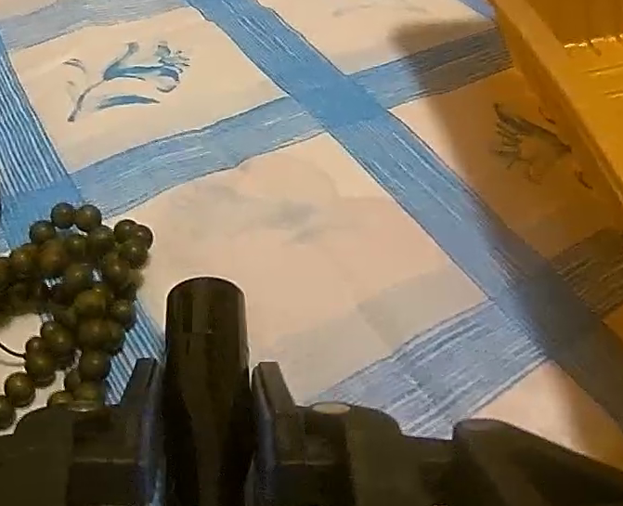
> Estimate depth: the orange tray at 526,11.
The range from the camera to the orange tray at 526,11 is 20.2 centimeters.
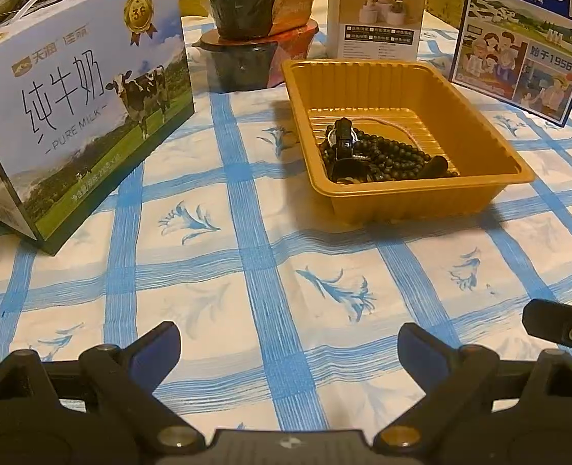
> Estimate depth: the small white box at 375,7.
The range from the camera to the small white box at 375,7 is 48.1 centimeters.
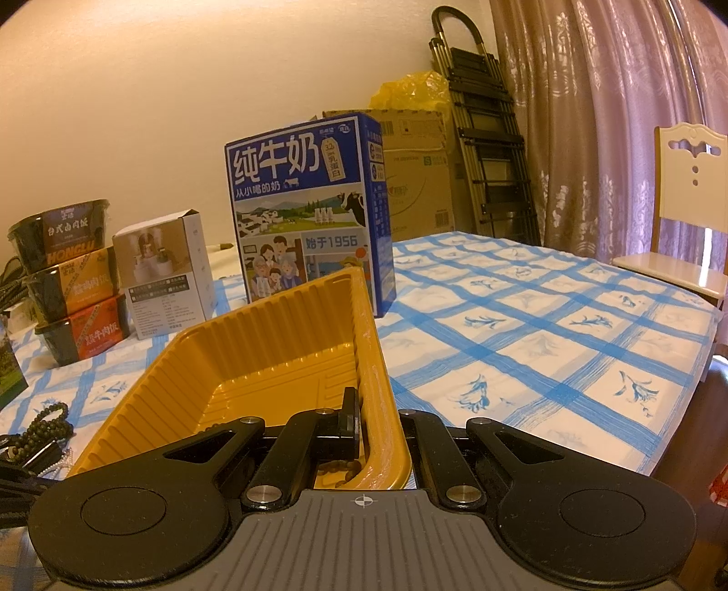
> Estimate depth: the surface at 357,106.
The range from the camera to the surface at 357,106 is 129.9 centimeters.
